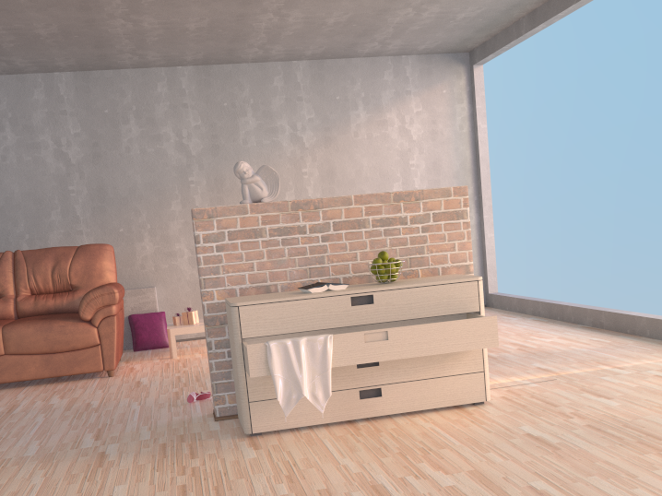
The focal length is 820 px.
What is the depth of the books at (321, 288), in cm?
384.9
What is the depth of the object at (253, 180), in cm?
409.8
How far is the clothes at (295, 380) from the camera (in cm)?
349.9
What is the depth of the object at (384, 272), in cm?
396.9
